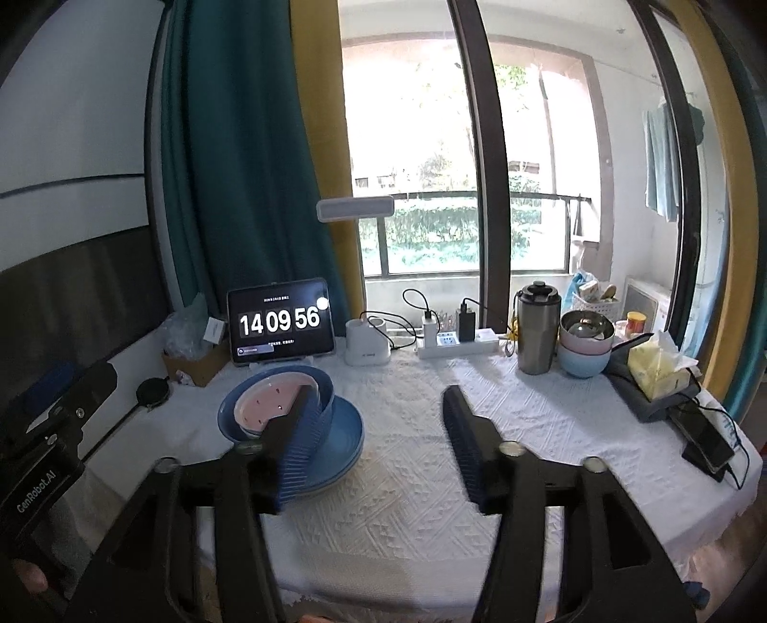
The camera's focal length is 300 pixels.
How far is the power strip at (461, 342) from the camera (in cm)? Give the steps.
Physical size ~ 18.8 cm
Edge pixels: (415, 346), (498, 340)
Size in pixels = sqrt((498 - 415)**2 + (346 - 340)**2) = 83 px
Distance from the camera = focal length * physical size / size in pixels = 300 * 18.8 / 83 = 68.0 cm
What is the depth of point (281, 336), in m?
0.65
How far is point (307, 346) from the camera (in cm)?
65.7
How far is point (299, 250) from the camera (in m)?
0.66
